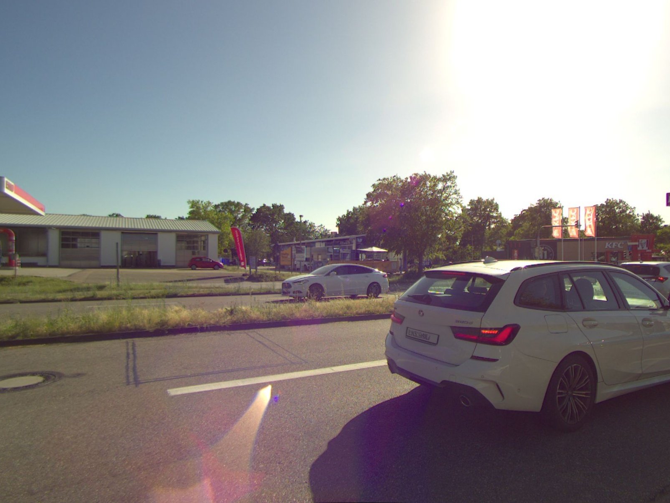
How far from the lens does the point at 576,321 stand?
3.58 meters

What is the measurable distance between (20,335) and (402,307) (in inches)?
256

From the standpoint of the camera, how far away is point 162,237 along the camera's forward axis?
176 ft

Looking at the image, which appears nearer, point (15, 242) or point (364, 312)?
point (364, 312)

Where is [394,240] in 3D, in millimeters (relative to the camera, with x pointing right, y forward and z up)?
(4771, 32496, 818)

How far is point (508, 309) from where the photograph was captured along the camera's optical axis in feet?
11.1

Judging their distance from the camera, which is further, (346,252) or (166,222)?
(166,222)

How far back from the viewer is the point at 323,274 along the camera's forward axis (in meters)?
16.9

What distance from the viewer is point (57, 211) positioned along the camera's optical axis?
5714 centimetres

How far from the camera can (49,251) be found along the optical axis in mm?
48421

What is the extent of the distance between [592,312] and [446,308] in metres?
1.50

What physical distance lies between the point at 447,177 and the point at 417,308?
31265 mm

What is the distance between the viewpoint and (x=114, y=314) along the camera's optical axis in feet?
26.1

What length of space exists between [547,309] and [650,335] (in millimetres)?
1471

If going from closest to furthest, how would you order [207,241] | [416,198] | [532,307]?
[532,307]
[416,198]
[207,241]

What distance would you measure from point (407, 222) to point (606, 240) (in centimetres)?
5693

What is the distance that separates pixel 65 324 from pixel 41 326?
1.16 ft

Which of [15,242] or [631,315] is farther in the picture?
[15,242]

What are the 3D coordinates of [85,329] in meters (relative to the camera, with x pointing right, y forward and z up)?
(-4.34, 7.52, -1.31)

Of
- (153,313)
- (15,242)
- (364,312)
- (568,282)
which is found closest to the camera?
(568,282)

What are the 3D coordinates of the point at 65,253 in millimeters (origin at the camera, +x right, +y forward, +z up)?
(-30606, 49354, -243)

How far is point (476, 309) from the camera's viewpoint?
10.9ft

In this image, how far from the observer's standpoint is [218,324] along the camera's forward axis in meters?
8.40
